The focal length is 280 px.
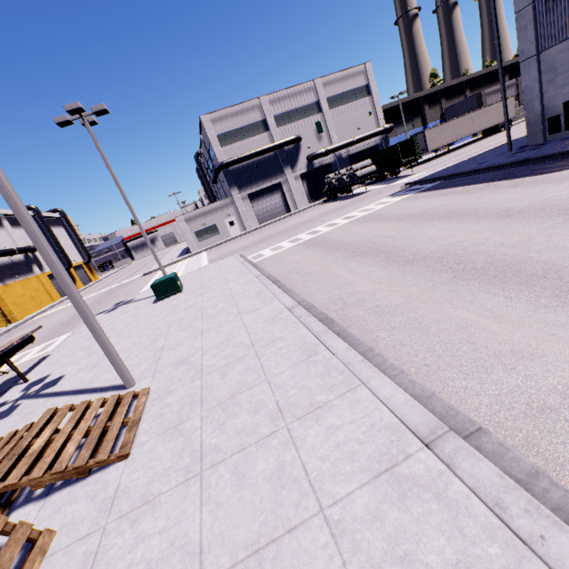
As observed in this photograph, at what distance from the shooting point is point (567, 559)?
192 cm

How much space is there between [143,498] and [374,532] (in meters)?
2.95

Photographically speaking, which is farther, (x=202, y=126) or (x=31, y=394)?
(x=202, y=126)

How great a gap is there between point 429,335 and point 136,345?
9.05 metres

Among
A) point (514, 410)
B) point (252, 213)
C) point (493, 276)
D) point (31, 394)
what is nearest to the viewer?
point (514, 410)

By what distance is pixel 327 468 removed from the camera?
316 cm

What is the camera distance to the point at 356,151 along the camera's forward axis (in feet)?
137

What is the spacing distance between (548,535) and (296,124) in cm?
4350

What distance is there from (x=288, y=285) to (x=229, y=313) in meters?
2.52

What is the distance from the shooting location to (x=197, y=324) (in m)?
9.38

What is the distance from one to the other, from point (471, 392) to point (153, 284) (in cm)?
1475

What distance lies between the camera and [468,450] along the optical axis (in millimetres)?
2777

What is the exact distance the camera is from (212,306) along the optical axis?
10.8 m

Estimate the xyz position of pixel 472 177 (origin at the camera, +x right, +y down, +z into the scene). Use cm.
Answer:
(1135, -647, 1717)

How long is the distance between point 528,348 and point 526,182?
451 inches

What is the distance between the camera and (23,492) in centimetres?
467

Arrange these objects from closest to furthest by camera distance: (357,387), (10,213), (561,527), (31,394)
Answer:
(561,527) → (357,387) → (31,394) → (10,213)

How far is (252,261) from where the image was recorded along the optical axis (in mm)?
17312

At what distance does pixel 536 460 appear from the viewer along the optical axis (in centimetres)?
276

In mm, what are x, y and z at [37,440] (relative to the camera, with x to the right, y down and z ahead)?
(-4285, 2710, 4941)

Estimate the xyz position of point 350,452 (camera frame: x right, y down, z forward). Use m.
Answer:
(0.75, 1.91, 3.24)

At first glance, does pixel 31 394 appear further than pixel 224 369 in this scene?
Yes

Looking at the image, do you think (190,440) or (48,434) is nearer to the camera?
(190,440)
